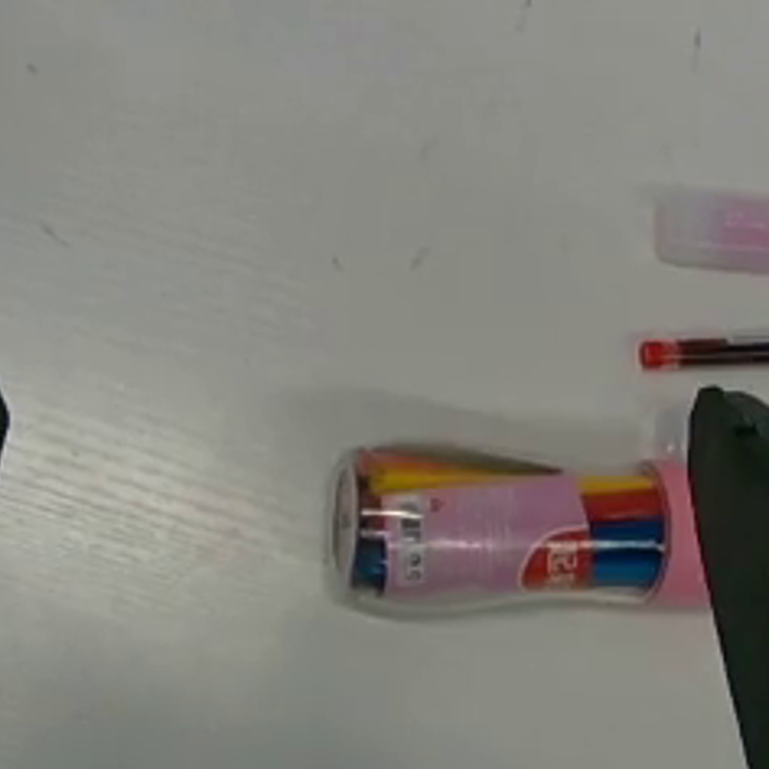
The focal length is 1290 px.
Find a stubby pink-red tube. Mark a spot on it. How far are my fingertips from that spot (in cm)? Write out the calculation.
Where the fingertips would meet: pixel (335, 409), depth ≈ 14.9 cm
Stubby pink-red tube: pixel (513, 532), depth ≈ 35.7 cm
Forward = object depth - fingertip depth = 35.7 - 14.9 = 20.8 cm
Right of the fingertips ≈ 4.1 cm
Down from the fingertips ≈ 5.8 cm
Total distance = √(forward² + right² + down²) = √(20.8² + 4.1² + 5.8²) = 22.0 cm
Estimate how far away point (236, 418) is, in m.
0.39
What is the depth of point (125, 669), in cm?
36.9
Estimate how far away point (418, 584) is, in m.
0.35
